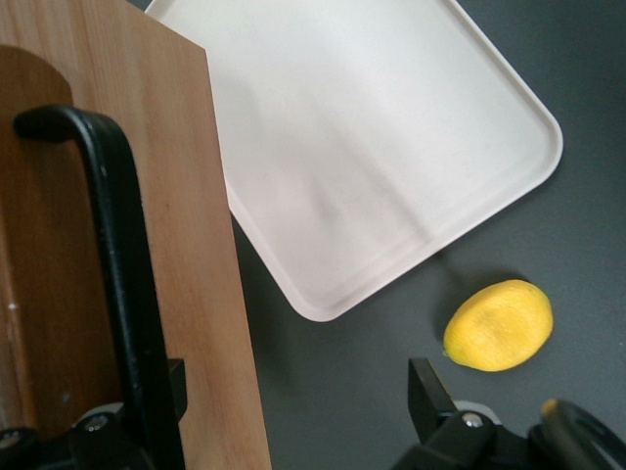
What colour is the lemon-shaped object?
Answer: It is yellow.
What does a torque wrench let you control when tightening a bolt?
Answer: How much turning force is applied
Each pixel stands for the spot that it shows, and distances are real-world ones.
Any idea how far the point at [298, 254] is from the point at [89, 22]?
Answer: around 25.6 centimeters
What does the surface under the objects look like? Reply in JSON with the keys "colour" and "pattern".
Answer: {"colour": "dark grey", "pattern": "plain"}
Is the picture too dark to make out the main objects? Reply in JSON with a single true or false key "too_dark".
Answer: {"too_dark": false}
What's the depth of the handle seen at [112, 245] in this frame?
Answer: around 10.1 centimeters
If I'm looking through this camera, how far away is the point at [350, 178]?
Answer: around 34.7 centimeters
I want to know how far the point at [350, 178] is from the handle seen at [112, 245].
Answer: around 26.6 centimeters
